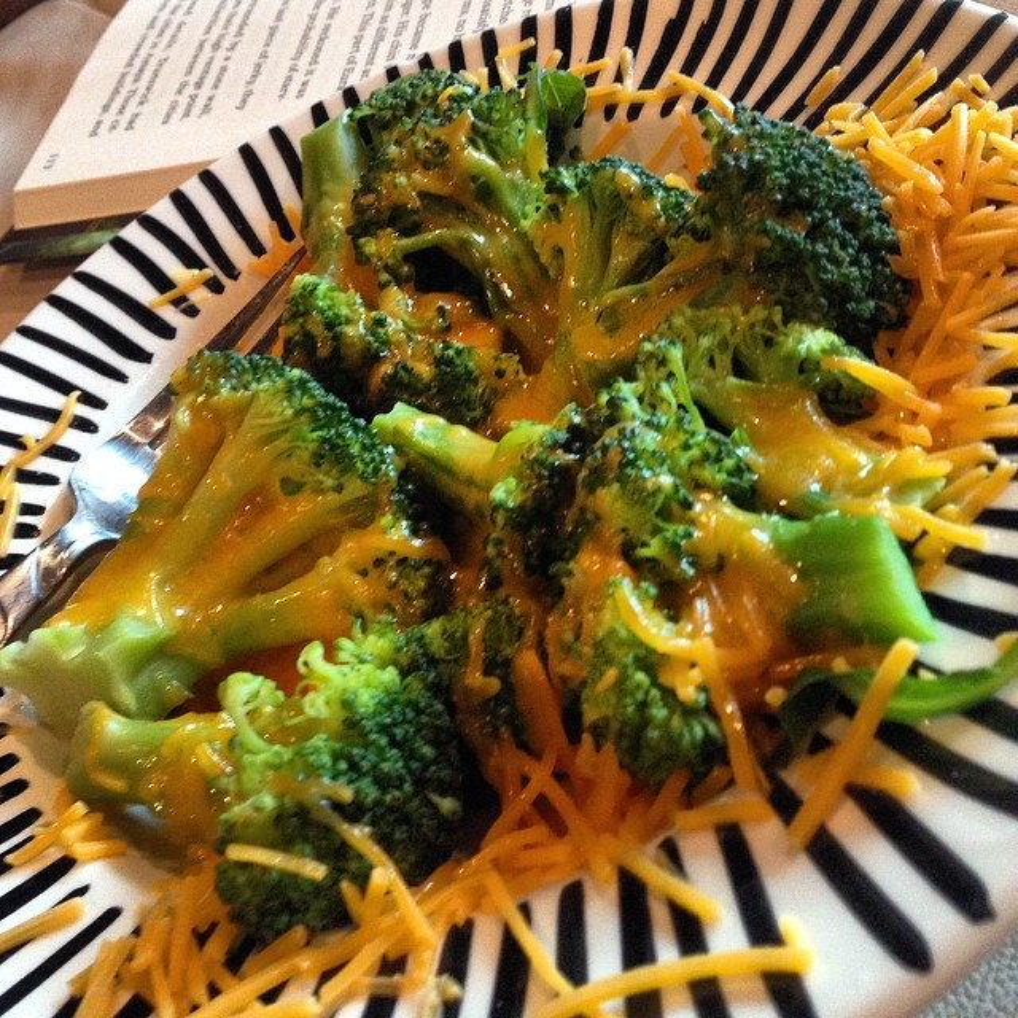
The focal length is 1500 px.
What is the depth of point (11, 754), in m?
0.288
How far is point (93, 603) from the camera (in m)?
0.287
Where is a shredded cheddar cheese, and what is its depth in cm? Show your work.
Pixel: (851, 743)
Edges: (796, 843), (910, 641)
Span in pixels = √((910 - 796)² + (843 - 641)²) = 232 px
Physical span ≈ 3.1 cm
Depth = focal length · physical span / span in pixels = 1500 · 3.1 / 232 = 20.0 cm
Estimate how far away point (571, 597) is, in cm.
23.2
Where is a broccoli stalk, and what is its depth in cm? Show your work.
Pixel: (303, 770)
Edges: (77, 792), (458, 735)
Span in pixels = √((458 - 77)² + (792 - 735)²) = 385 px
Physical span ≈ 6.2 cm
Depth = focal length · physical span / span in pixels = 1500 · 6.2 / 385 = 24.2 cm
